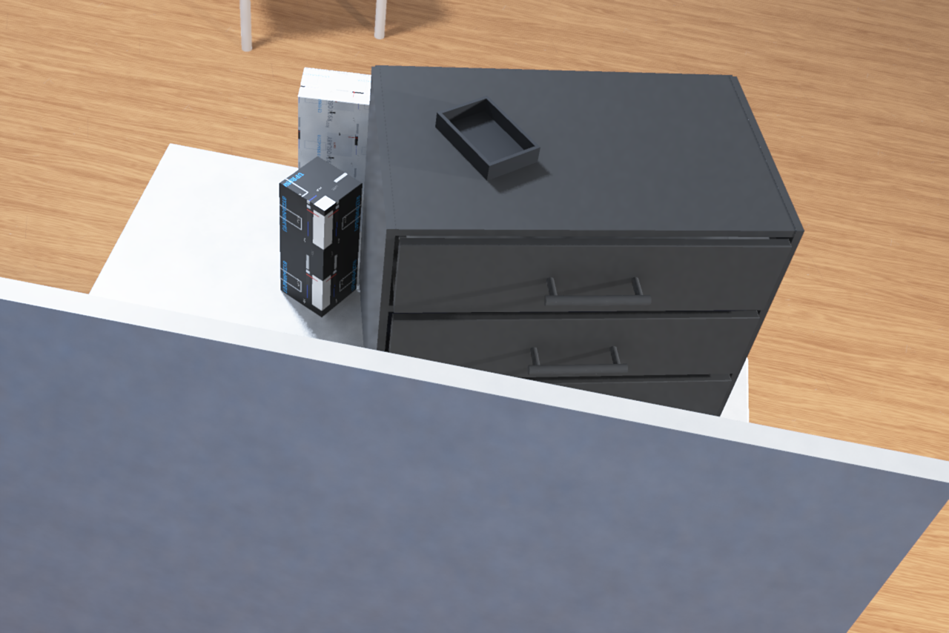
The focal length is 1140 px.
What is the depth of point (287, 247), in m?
1.468
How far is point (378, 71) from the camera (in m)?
1.311
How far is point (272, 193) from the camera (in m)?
1.666
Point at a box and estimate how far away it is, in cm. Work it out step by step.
Location: (319, 235)
Endpoints: (320, 158), (320, 316)
Apparent span = 316 - 158 = 158 px
True span ≈ 21.4 cm
Distance from the camera = focal length · true span / apparent span = 1140 · 21.4 / 158 = 154.4 cm
